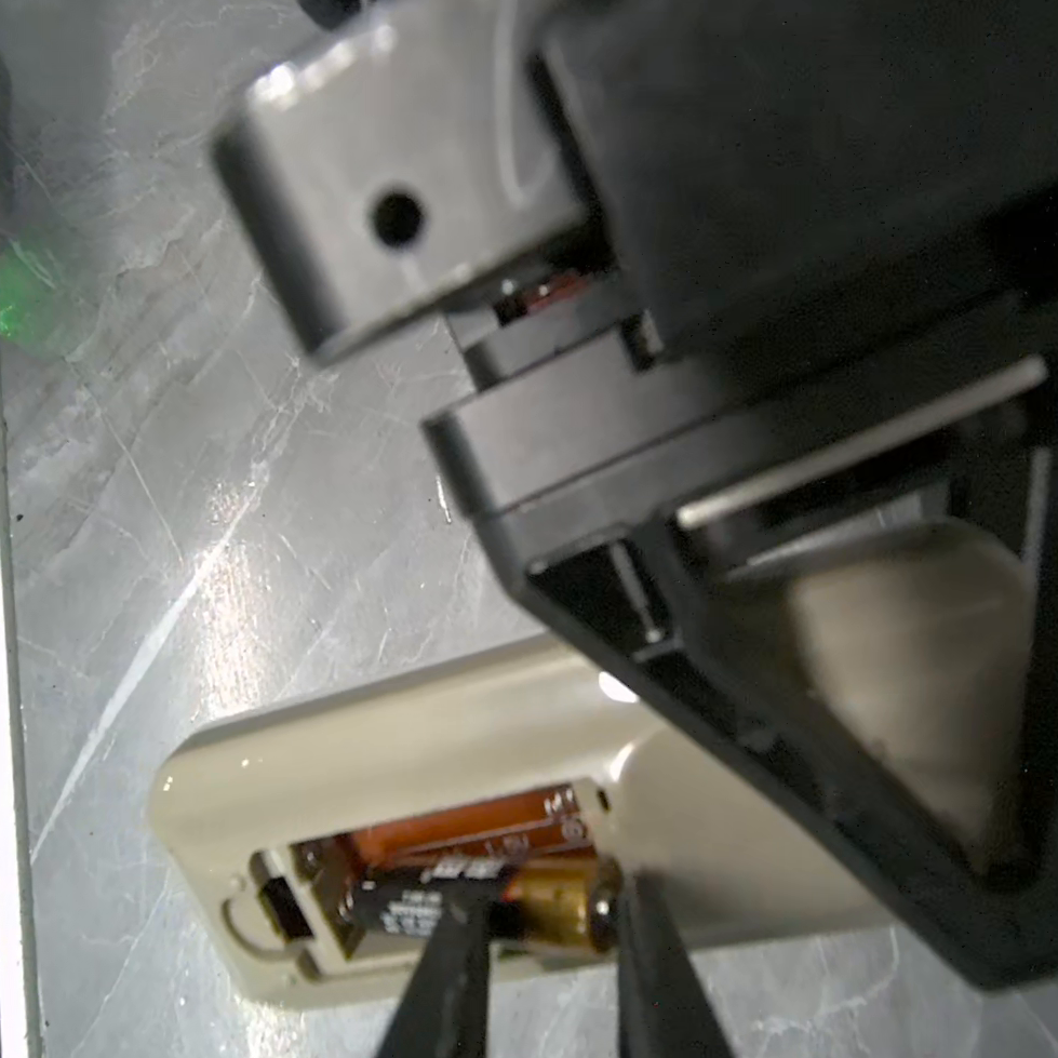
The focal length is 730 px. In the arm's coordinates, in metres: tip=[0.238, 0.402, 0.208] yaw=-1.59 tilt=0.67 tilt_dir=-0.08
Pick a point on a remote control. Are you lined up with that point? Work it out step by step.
Remote control: at (430, 738)
Going straight down, the gripper lands at: (541, 909)
Offset right in the picture: about -0.015 m
Offset up in the picture: about 0.021 m
Picture right, in the arm's axes = (cos(yaw), sin(yaw)) = (cos(-1.59), sin(-1.59)) = (-0.019, -1.000)
Picture up, in the arm's axes = (-sin(yaw), cos(yaw)) = (1.000, -0.019)
Move = offset right * picture right + offset up * picture up = -0.015 * (-0.019, -1.000) + 0.021 * (1.000, -0.019) = (0.021, 0.015) m
Target = tip + move = (0.238, 0.402) + (0.021, 0.015) = (0.259, 0.417) m
Distance to move = sqrt(0.021^2 + 0.015^2) = 0.026 m
Lined up (within 0.02 m)? 0.026 >= 0.02, so no
